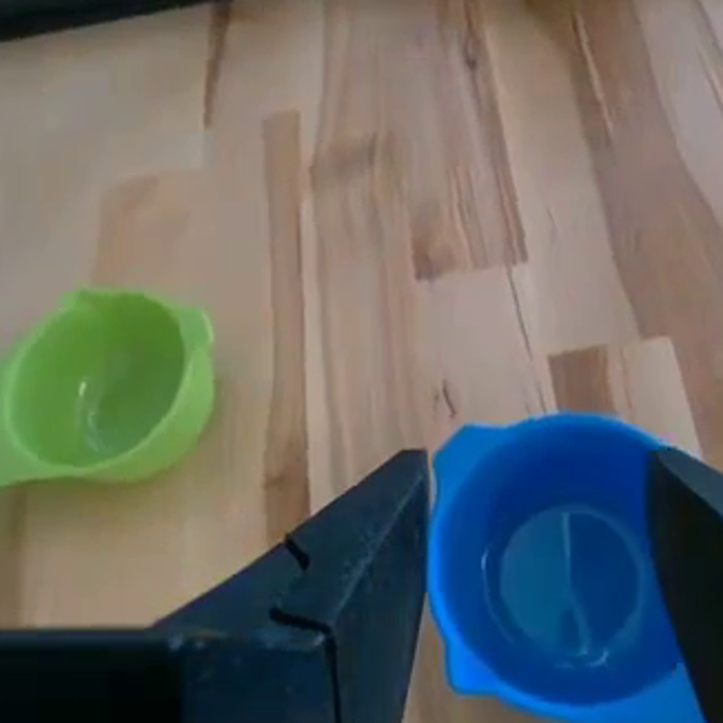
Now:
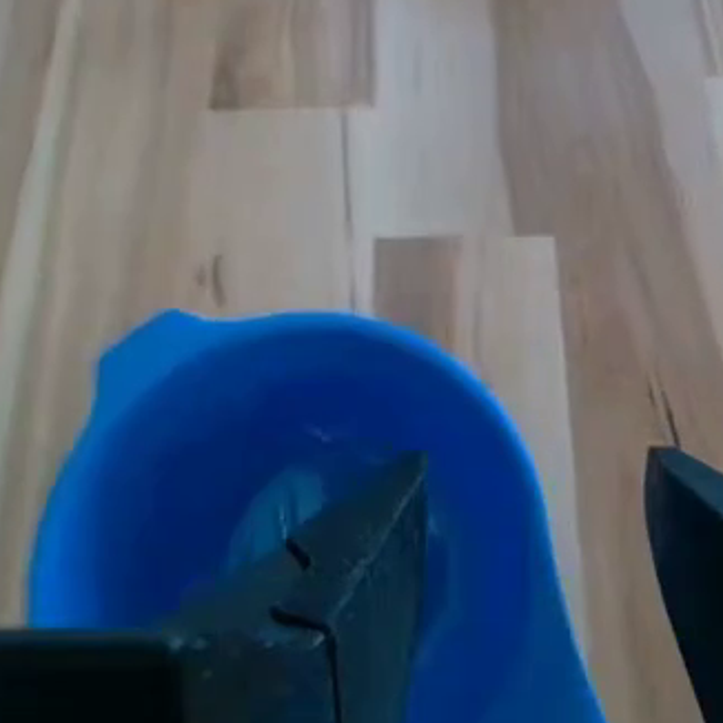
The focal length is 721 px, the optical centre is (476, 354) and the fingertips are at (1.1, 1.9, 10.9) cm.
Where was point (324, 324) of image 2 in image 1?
[557, 421]
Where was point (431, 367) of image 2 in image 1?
[633, 442]
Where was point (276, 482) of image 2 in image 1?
[512, 541]
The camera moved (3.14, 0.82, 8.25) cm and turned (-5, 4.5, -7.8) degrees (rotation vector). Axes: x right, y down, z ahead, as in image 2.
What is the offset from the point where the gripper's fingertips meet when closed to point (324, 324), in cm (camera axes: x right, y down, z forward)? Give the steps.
Match in image 1: (557, 421)
Lens distortion: small
Without the rotation = (557, 421) rotated by (5, -4.5, 7.8) degrees = (494, 364)
Shift in x = 494 - 324 = 170 px
Pixels from centre = 494 - 476 = 18 px
Depth = (focal length * move right - pixels from centre * move ahead) / shift = (721 * 3.14 - 18 * 8.25) / 170 = (2263.94 - 148.5) / 170 = 2115.44 / 170 = 12.4 cm
Right of the camera = (x - centre x) * depth / focal length = (324 - 476) * 12.4 / 721 = -2.6 cm
Down from the camera = (y - centre y) * depth / focal length = (324 - 354) * 12.4 / 721 = -0.5 cm
From the fingertips = (right, down, depth) - fingertips = (-2.6, -0.5, 12.4) - (1.1, 1.9, 10.9) = (-3.7, -2.4, 1.5) cm
Would closing now pinch that exact spot? no
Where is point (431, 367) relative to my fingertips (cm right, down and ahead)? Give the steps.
Match in image 1: (633, 442)
Lens distortion: small
Without the rotation = (633, 442) rotated by (5, -4.5, 7.8) degrees = (565, 394)
Shift in x = 565 - 431 = 134 px
Pixels from centre = 565 - 476 = 89 px
Depth = (focal length * move right - pixels from centre * move ahead) / shift = (721 * 3.14 - 89 * 8.25) / 134 = (2263.94 - 734.25) / 134 = 1529.69 / 134 = 11.4 cm
Right of the camera = (x - centre x) * depth / focal length = (431 - 476) * 11.4 / 721 = -0.7 cm
Down from the camera = (y - centre y) * depth / focal length = (367 - 354) * 11.4 / 721 = 0.2 cm
From the fingertips = (right, down, depth) - fingertips = (-0.7, 0.2, 11.4) - (1.1, 1.9, 10.9) = (-1.8, -1.7, 0.5) cm
Would closing now pinch that exact spot? maybe
